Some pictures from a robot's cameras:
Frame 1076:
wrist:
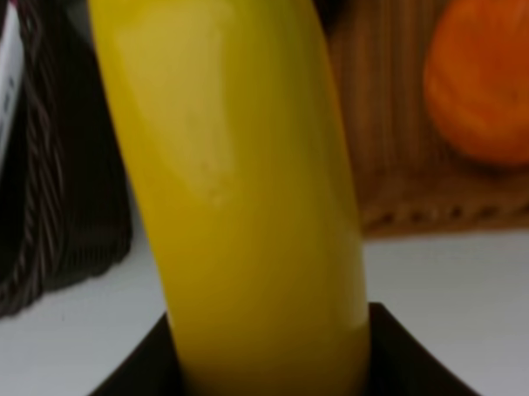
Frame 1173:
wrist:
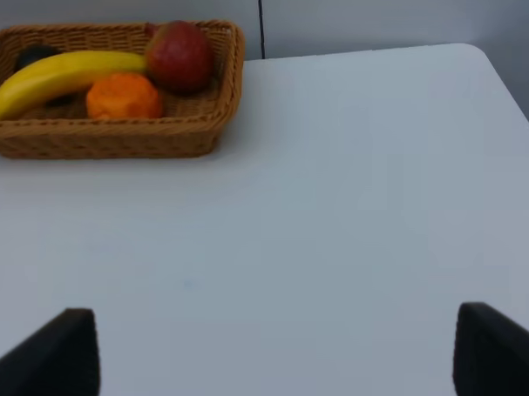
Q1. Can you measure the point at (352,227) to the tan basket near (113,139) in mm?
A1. about 249 millimetres

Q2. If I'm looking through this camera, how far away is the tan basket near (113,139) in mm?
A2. about 519 millimetres

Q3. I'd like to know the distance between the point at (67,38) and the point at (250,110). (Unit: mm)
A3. about 239 millimetres

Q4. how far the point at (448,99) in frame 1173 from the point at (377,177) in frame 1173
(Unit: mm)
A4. about 152 millimetres

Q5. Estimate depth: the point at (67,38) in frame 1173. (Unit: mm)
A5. about 634 millimetres

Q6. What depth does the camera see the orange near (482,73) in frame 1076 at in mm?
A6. about 222 millimetres

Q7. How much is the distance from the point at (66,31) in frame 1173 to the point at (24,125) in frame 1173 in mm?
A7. about 185 millimetres

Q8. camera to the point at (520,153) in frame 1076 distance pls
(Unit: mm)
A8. about 226 millimetres

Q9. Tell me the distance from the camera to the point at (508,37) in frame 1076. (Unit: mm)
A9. about 219 millimetres

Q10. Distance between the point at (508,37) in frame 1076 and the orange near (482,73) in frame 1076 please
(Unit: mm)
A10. about 18 millimetres

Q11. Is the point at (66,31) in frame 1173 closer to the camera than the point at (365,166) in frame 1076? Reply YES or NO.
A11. NO

